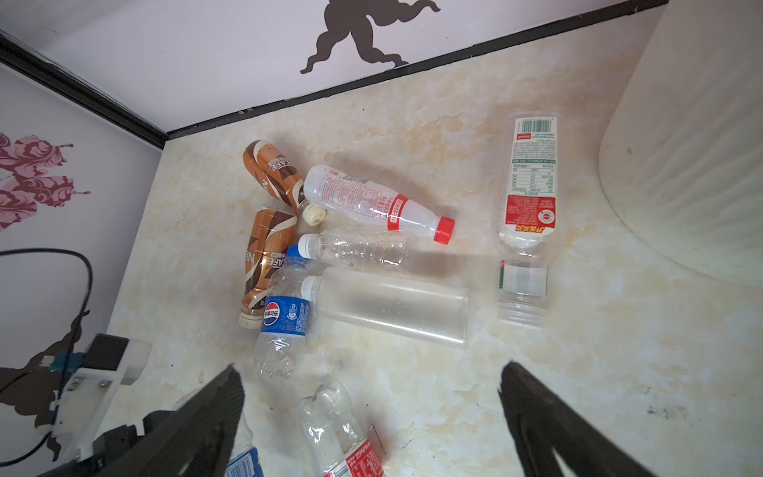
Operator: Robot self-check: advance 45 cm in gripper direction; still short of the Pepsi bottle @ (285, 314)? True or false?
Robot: false
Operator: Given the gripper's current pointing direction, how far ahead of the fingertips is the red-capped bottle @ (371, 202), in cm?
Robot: The red-capped bottle @ (371, 202) is 24.5 cm ahead.
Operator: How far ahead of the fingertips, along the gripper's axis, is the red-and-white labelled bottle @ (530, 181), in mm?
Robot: 188 mm forward.
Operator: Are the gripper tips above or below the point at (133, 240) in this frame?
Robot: The gripper tips appear below the point at (133, 240) in the frame.
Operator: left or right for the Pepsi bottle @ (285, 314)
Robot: Left.
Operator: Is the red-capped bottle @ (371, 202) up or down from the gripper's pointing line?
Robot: Move the gripper down.
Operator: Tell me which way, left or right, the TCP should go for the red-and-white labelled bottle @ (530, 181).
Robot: My answer: right.
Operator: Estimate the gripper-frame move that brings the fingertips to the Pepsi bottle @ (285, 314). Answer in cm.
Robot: Go 10.2 cm left, 15.3 cm down and 19.0 cm forward.
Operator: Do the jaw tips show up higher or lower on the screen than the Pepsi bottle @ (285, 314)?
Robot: In the shot, the jaw tips appear lower than the Pepsi bottle @ (285, 314).
